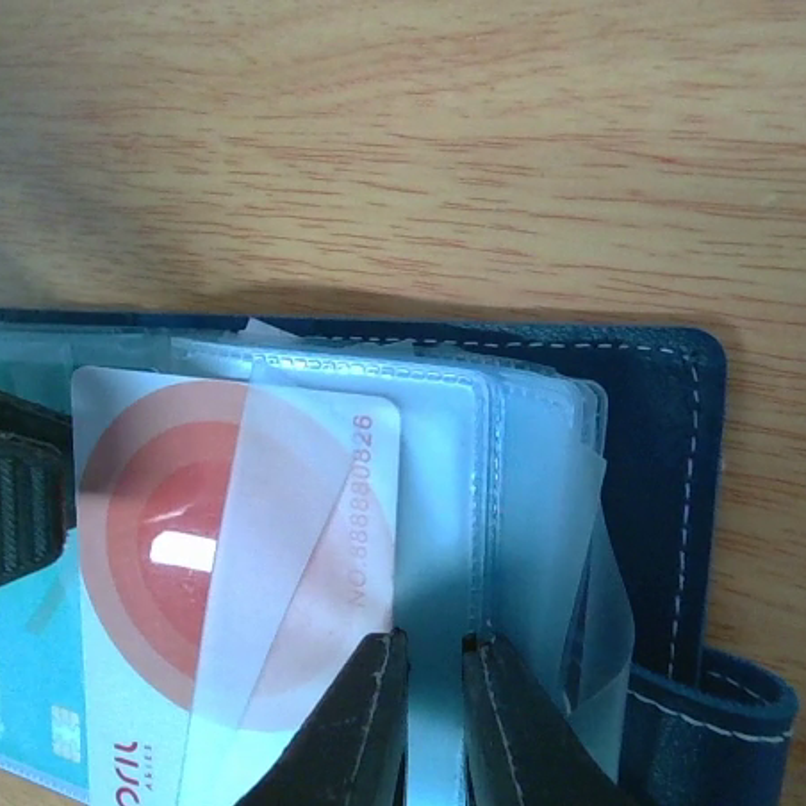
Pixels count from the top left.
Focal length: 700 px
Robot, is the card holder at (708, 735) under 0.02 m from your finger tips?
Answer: no
